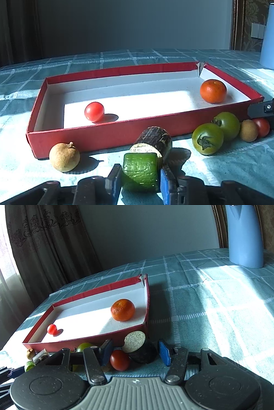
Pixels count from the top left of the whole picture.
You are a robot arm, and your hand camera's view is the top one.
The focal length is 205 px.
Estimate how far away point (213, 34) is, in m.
1.127
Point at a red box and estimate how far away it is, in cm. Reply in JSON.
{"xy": [104, 134], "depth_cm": 20.4}
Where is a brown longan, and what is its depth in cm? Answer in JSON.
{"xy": [249, 130], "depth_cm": 21.6}
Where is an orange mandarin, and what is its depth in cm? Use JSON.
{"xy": [213, 91], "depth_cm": 30.4}
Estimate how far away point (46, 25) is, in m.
1.165
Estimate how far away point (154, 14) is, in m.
1.115
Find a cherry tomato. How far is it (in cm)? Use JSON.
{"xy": [94, 111], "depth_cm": 25.4}
